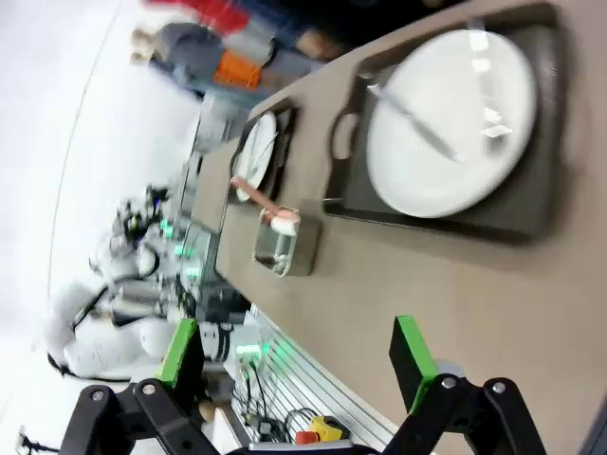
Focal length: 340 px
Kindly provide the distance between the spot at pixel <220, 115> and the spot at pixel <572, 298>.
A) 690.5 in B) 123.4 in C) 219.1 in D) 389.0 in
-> C)
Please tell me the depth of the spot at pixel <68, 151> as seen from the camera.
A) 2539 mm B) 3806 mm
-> B)
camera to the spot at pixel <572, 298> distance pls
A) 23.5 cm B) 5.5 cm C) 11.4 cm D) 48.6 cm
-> A)
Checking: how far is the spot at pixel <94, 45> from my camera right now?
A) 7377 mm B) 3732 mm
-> B)
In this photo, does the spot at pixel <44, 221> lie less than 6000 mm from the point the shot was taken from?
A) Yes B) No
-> A)
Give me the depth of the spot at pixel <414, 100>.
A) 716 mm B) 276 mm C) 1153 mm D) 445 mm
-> D)
